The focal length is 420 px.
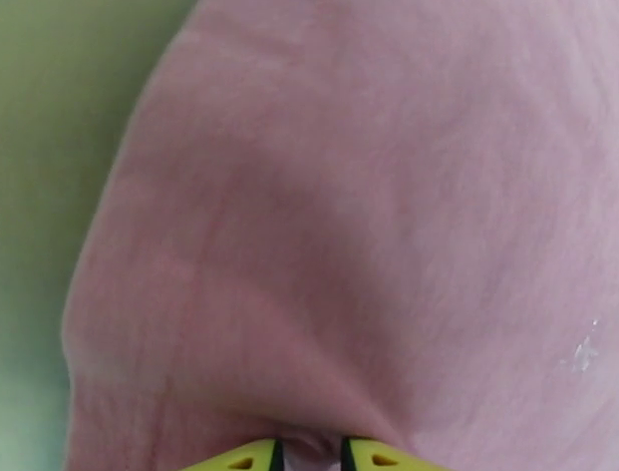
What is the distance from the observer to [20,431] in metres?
0.082

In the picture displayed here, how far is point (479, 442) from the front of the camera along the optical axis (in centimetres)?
10.2

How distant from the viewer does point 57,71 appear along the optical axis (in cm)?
7.2

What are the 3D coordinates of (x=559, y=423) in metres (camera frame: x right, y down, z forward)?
(0.082, 0.062, 0.108)

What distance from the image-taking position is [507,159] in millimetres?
88

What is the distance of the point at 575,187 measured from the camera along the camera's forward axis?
0.304 ft

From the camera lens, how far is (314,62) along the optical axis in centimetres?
7.9

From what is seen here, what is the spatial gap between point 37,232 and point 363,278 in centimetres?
7.1

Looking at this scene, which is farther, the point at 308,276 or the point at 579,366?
the point at 579,366

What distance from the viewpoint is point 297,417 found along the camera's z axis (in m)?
0.084

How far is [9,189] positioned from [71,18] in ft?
0.130

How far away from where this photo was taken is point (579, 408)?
109mm

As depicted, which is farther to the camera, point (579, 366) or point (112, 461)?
point (579, 366)

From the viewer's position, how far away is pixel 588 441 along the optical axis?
115 millimetres

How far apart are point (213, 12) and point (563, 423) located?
0.504 feet

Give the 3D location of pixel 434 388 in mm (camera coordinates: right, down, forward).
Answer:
(30, 37, 94)

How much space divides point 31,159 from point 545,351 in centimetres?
13.7

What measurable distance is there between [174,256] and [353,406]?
49 millimetres

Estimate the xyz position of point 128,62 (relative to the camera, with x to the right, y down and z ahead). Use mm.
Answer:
(-37, -35, 74)

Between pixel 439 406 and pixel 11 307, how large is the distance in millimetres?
107

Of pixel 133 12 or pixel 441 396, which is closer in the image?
pixel 133 12
